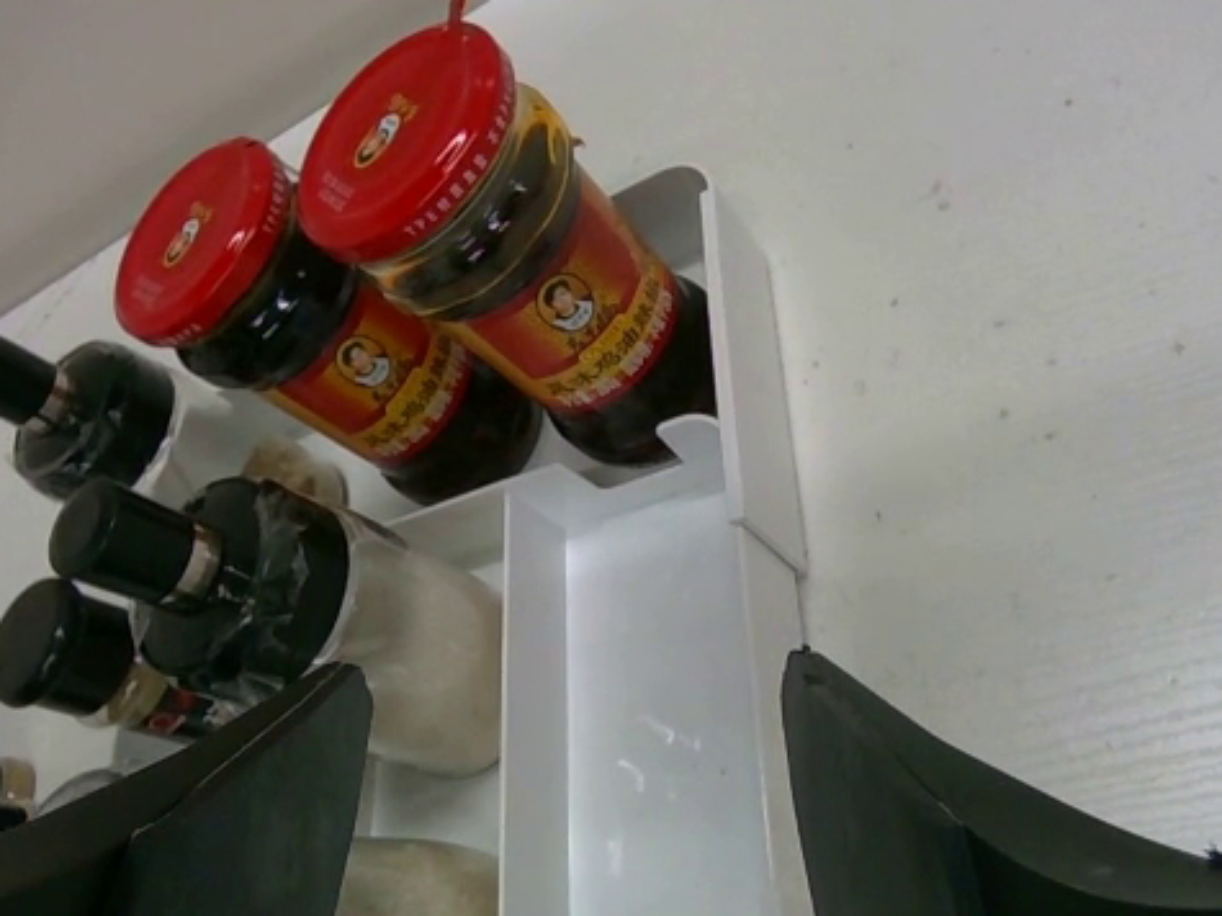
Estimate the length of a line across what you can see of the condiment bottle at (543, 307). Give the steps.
Physical size ≈ 13.8 cm
Endpoints: (354, 79), (666, 456)
Apparent size = √((666 - 354)² + (456 - 79)²) = 489 px
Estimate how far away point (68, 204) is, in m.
0.676
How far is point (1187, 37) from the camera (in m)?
0.293
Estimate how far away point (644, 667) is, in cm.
30.7
